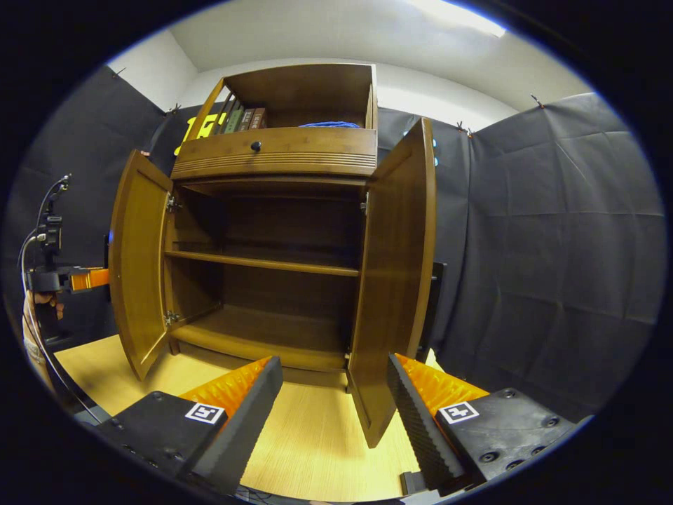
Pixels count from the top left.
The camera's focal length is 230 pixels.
Question: How far does the camera sit from the brown wooden shoe cabinet at pixel (276,151)? No need to be exact.
Answer: 474 millimeters

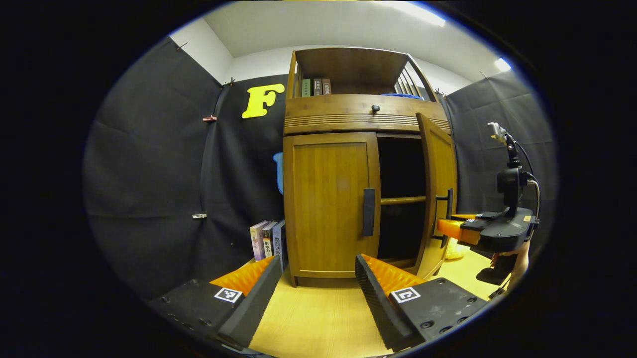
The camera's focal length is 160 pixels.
Question: How far does the camera sit from the shoe cabinet at pixel (348,114)? No need to be exact.
Answer: 394 millimeters

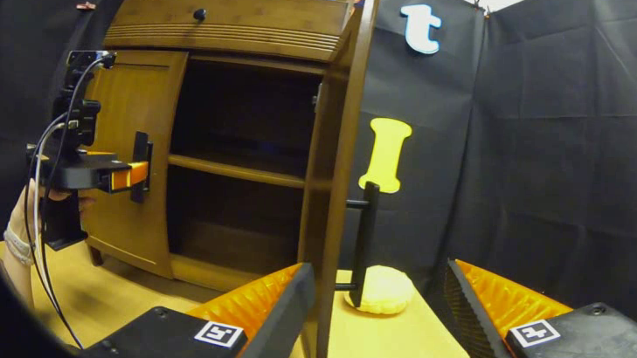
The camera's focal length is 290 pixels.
Question: How far does the camera sit from point (425,120)? No need to be exact.
Answer: 996 millimeters

